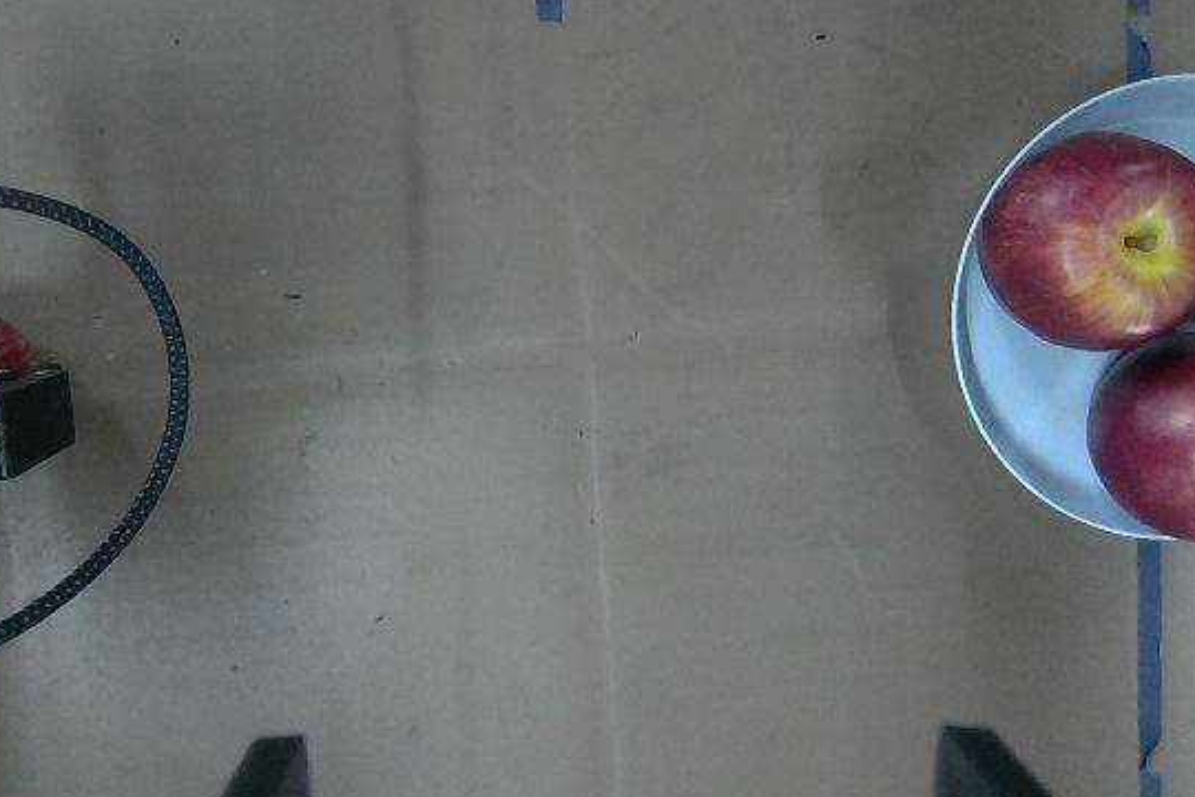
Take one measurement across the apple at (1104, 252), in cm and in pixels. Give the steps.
True size ≈ 7.5 cm
Opposite edges: (1104, 133), (1104, 348)
Size in the image = 348 - 133 = 215 px
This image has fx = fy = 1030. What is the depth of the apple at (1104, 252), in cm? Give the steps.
Distance = focal length * true size / size in the image = 1030 * 7.5 / 215 = 35.9 cm
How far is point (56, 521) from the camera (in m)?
0.435
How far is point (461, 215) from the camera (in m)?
0.422
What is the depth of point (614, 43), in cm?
41.5
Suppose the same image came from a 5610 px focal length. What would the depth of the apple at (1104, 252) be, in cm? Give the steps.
Distance = focal length * true size / size in the image = 5610 * 7.5 / 215 = 195.7 cm
